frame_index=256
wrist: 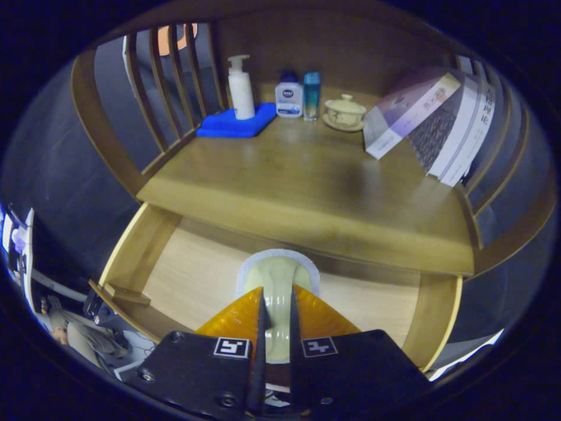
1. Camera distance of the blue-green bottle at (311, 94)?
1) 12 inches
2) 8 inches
1
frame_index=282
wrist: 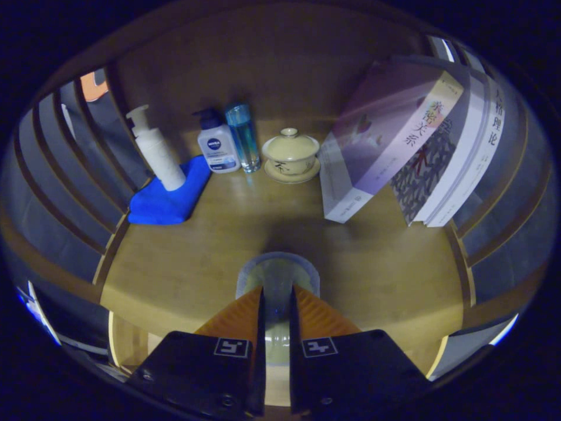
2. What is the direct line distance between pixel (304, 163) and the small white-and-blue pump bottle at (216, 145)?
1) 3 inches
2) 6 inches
2
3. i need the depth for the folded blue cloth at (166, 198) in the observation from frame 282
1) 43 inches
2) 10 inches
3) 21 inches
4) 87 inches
2
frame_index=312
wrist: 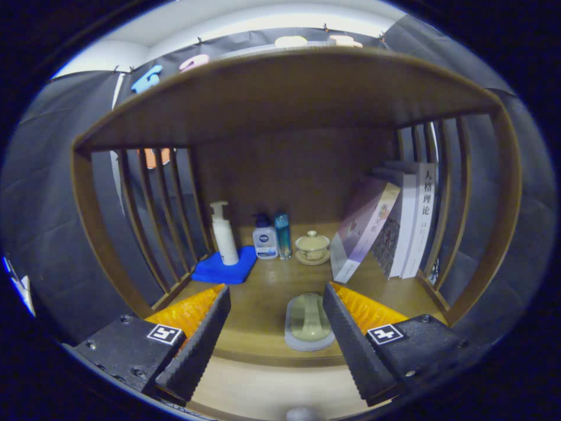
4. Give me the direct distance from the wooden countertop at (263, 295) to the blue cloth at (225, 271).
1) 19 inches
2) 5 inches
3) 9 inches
2
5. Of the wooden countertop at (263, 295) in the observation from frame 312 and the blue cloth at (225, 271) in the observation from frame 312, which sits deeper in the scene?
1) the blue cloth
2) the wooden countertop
1
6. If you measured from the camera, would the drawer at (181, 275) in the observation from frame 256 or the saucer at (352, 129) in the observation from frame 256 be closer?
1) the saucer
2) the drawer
2
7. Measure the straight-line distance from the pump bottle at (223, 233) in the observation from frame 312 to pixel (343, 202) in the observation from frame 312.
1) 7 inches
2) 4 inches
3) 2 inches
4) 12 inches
4
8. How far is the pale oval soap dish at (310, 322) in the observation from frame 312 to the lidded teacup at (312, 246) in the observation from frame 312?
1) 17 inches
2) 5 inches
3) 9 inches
3
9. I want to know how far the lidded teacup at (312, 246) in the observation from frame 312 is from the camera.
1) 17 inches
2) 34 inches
1
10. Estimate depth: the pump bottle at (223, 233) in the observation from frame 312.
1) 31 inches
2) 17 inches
2
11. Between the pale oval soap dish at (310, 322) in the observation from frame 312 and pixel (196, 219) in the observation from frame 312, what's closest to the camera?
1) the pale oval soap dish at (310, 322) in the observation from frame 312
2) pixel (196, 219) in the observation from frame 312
1
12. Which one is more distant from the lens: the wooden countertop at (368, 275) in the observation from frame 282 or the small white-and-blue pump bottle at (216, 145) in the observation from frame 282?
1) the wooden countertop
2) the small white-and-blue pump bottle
2
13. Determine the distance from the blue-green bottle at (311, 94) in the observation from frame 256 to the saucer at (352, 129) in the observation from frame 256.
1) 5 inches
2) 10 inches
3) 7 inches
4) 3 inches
1
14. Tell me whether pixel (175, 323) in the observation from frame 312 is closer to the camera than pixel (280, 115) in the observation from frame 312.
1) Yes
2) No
1
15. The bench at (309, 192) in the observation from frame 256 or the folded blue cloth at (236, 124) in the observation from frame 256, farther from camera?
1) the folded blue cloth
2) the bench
1
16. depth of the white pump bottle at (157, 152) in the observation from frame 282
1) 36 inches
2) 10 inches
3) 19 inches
2
